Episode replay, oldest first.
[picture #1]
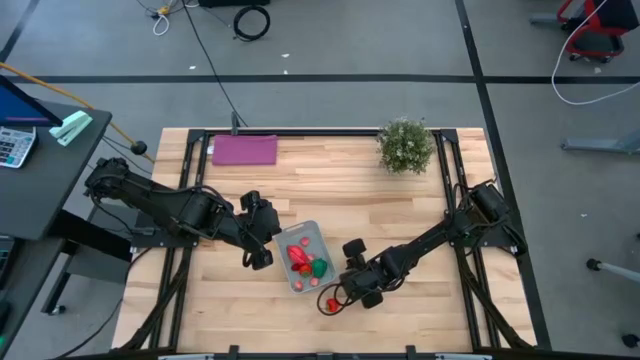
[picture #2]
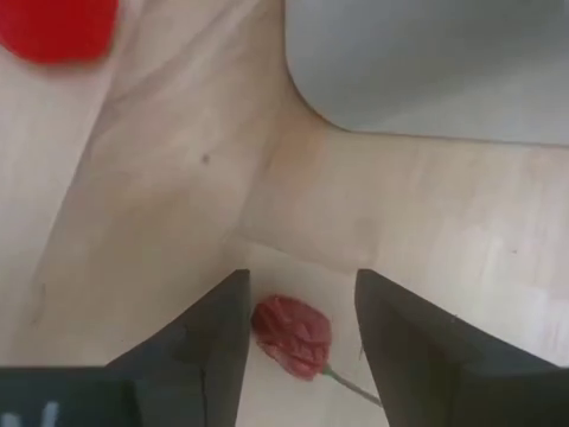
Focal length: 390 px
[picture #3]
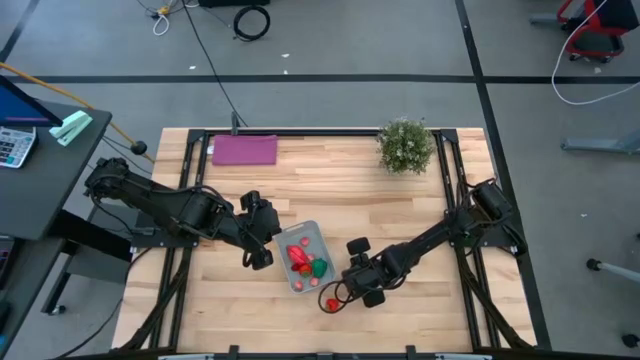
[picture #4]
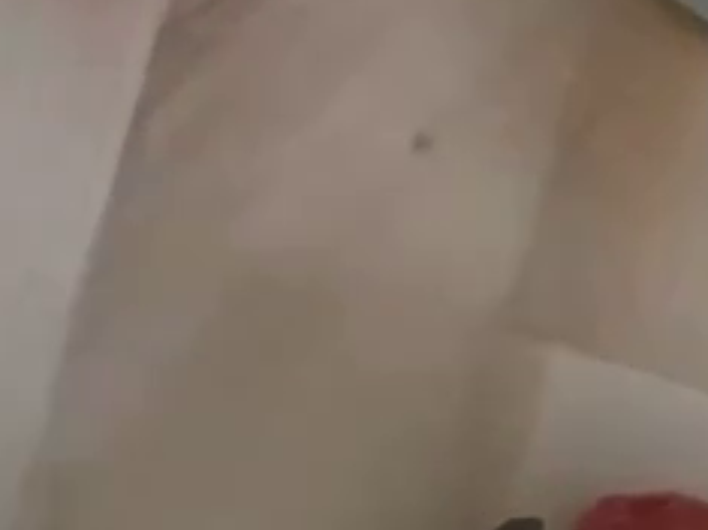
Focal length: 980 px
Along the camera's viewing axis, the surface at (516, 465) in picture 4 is twelve centimetres out.
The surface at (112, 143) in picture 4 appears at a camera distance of twelve centimetres.
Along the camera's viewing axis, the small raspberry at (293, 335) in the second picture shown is eleven centimetres out.
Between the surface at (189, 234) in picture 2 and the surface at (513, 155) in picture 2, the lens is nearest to the surface at (189, 234) in picture 2.
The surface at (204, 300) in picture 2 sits eight centimetres from the camera.
